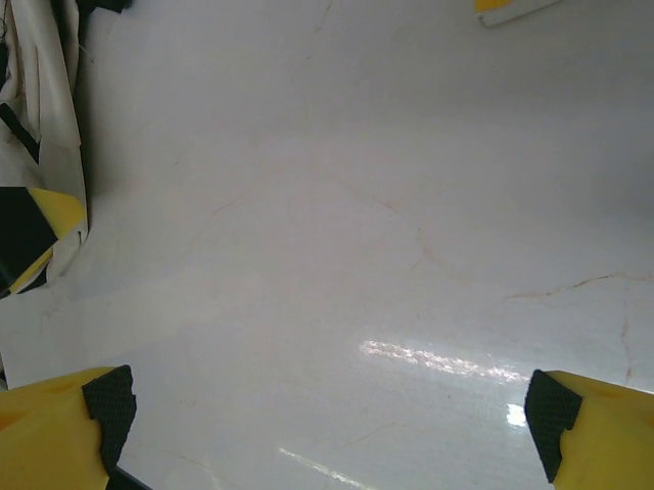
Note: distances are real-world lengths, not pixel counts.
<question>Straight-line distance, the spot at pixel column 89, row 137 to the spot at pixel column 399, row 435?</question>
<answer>~30.2 centimetres</answer>
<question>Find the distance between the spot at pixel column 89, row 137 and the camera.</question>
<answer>~30.7 centimetres</answer>
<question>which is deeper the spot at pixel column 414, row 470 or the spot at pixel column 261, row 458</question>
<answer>The spot at pixel column 261, row 458</answer>
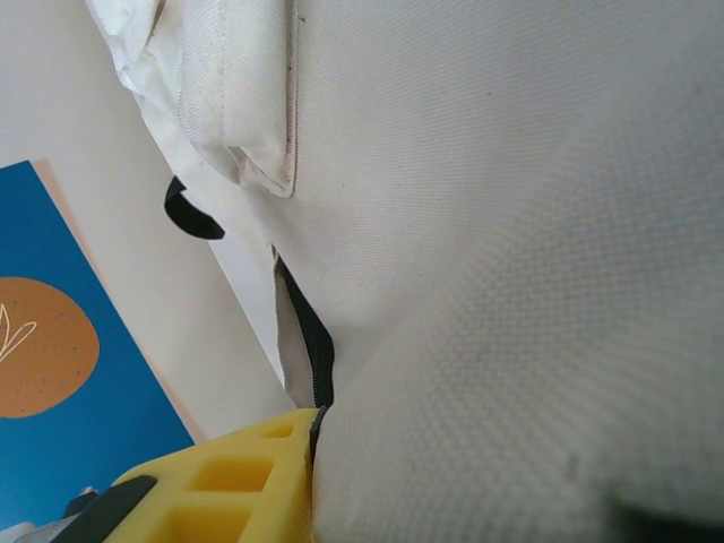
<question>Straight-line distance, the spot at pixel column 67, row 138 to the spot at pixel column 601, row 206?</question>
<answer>~61.2 centimetres</answer>
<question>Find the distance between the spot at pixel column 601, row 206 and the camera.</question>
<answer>~6.2 centimetres</answer>
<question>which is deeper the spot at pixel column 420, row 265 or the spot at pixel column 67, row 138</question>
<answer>The spot at pixel column 67, row 138</answer>
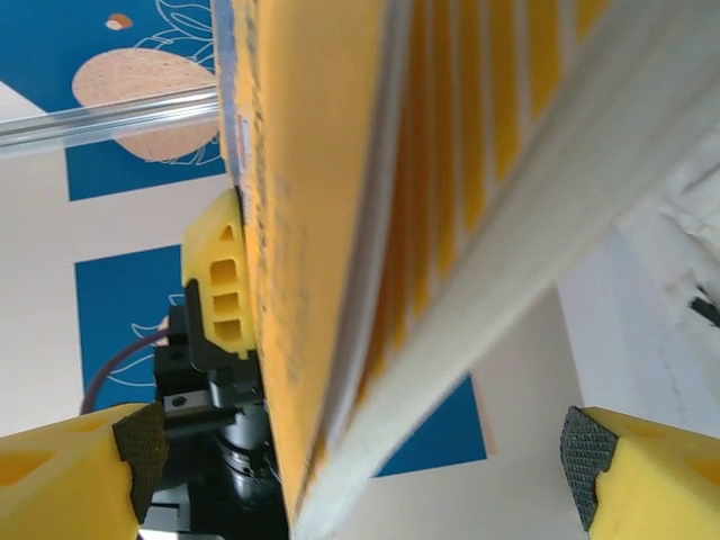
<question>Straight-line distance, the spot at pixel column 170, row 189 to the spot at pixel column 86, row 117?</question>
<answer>~18.5 centimetres</answer>
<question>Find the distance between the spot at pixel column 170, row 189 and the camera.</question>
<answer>~73.9 centimetres</answer>
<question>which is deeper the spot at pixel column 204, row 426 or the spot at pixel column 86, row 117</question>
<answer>The spot at pixel column 86, row 117</answer>
